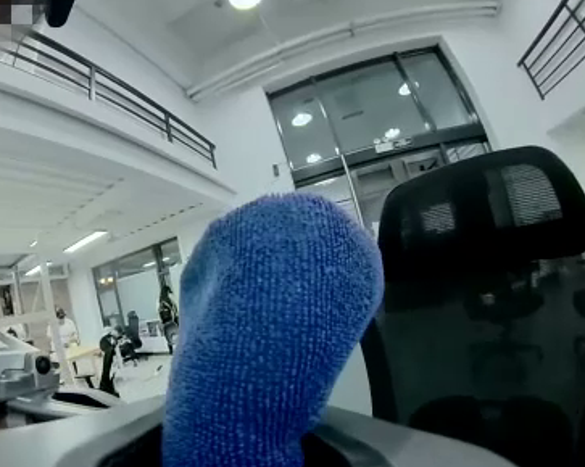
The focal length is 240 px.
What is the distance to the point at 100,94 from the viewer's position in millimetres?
1936

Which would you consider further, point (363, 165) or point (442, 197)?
point (363, 165)

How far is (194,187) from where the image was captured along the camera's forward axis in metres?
3.079

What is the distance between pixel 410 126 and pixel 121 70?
449.6 cm

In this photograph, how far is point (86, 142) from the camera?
1.491 metres

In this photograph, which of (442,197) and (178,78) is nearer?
(442,197)

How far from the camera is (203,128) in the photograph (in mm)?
4496

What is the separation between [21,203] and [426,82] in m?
6.576

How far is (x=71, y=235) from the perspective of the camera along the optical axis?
120.44 inches

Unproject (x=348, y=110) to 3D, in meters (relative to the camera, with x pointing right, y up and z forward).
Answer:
(1.059, 2.203, 4.364)

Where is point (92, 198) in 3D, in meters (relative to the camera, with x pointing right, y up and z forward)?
(-2.685, 0.592, 2.666)

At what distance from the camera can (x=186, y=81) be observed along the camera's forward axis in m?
3.928

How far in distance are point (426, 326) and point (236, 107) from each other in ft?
16.202

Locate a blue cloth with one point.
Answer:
(255, 372)

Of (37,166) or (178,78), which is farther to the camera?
(178,78)

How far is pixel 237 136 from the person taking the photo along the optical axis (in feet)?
14.400

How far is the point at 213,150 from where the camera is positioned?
440.6 cm

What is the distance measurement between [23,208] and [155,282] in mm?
3263
